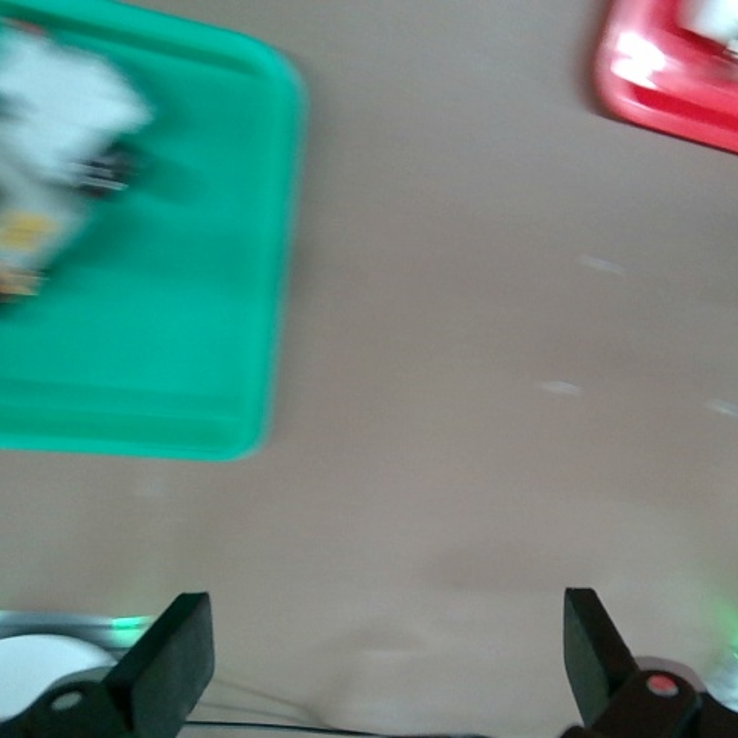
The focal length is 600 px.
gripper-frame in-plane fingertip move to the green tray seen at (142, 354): left 0.23 meters / up 0.05 meters
